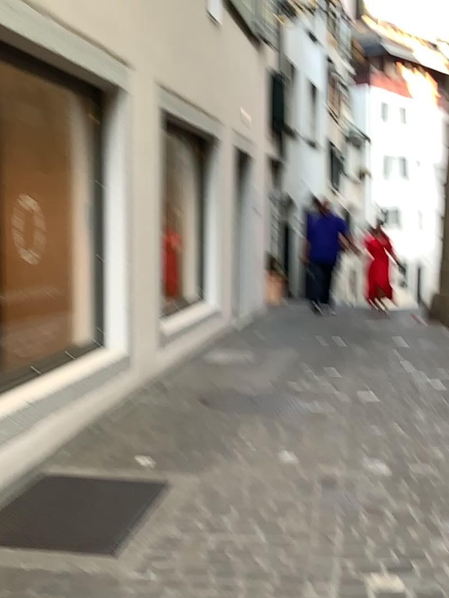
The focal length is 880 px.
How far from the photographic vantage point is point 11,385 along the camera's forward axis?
4142 mm

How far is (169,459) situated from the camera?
14.4 ft

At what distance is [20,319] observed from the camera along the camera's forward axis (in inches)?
153

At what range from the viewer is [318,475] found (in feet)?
13.7

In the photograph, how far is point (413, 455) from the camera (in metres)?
4.37

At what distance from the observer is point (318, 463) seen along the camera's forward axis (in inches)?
170

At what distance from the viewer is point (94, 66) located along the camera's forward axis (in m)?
4.48

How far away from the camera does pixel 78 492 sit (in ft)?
12.9

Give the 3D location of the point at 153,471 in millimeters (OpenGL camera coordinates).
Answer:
(-342, -829, -4215)

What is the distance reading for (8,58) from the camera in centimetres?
394

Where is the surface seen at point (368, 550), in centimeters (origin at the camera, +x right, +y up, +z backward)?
(54, -95, -333)
